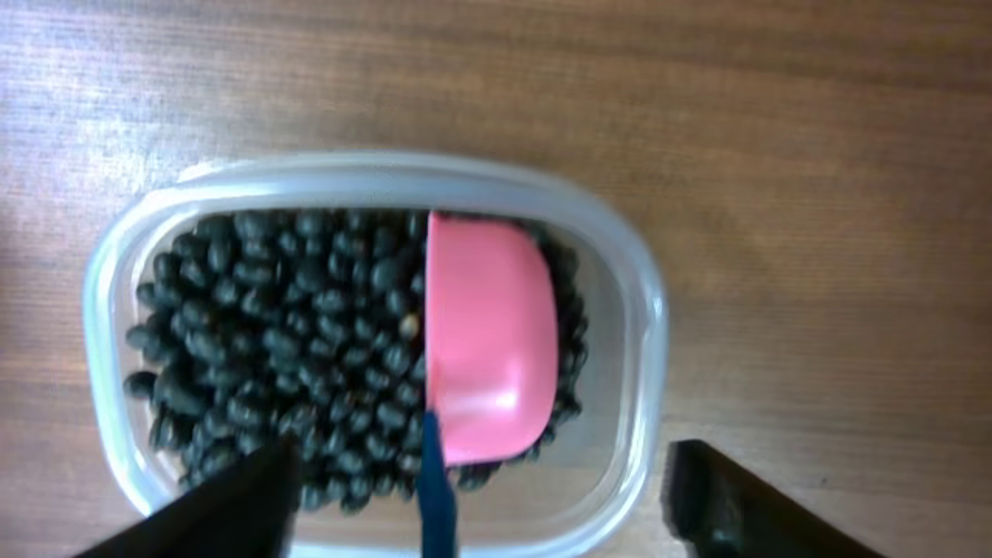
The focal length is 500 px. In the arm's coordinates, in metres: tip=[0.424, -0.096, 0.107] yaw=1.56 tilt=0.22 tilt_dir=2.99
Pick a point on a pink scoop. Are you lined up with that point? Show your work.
Pink scoop: pixel (490, 296)
Where the gripper would land: (487, 388)
Offset right in the picture: about 0.001 m
Offset up in the picture: about 0.022 m
Picture right, in the arm's axes = (cos(yaw), sin(yaw)) = (cos(1.56), sin(1.56)) = (0.011, 1.000)
Picture up, in the arm's axes = (-sin(yaw), cos(yaw)) = (-1.000, 0.011)
Move = offset right * picture right + offset up * picture up = 0.001 * (0.011, 1.000) + 0.022 * (-1.000, 0.011) = (-0.022, 0.001) m
Goal = tip + move = (0.424, -0.096) + (-0.022, 0.001) = (0.402, -0.095) m
Length of the move = sqrt((-0.022)^2 + 0.001^2) = 0.022 m
Lined up (within 0.02 m)? 0.022 >= 0.02, so no
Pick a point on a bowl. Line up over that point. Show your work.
Bowl: pixel (549, 509)
Where the gripper would land: (487, 388)
Offset right in the picture: about 0.030 m
Offset up in the picture: about -0.098 m
Picture right, in the arm's axes = (cos(yaw), sin(yaw)) = (cos(1.56), sin(1.56)) = (0.011, 1.000)
Picture up, in the arm's axes = (-sin(yaw), cos(yaw)) = (-1.000, 0.011)
Move = offset right * picture right + offset up * picture up = 0.030 * (0.011, 1.000) + (-0.098) * (-1.000, 0.011) = (0.098, 0.029) m
Goal = tip + move = (0.424, -0.096) + (0.098, 0.029) = (0.522, -0.067) m
Length of the move = sqrt(0.098^2 + 0.029^2) = 0.102 m
Already lined up (within 0.02 m)? 0.102 >= 0.02, so no
